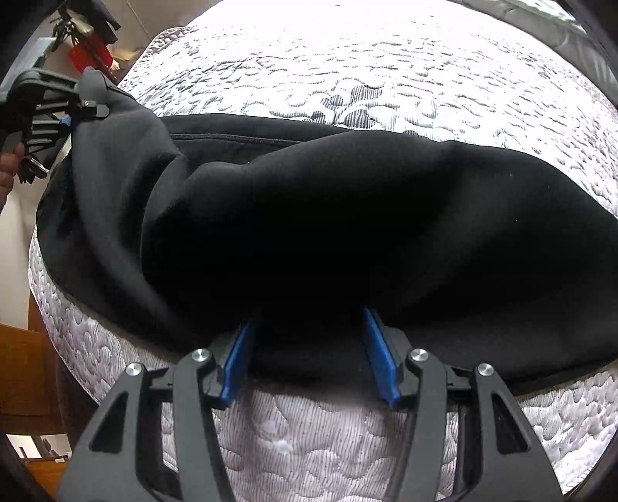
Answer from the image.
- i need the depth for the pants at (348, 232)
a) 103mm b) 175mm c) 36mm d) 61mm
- a
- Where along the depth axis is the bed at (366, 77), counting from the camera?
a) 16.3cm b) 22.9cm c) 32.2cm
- a
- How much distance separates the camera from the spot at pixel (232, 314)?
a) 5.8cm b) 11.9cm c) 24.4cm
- b
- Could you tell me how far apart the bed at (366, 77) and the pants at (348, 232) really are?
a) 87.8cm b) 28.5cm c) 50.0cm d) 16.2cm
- d
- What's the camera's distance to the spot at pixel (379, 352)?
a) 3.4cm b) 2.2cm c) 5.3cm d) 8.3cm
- d
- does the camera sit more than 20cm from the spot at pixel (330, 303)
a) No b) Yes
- a
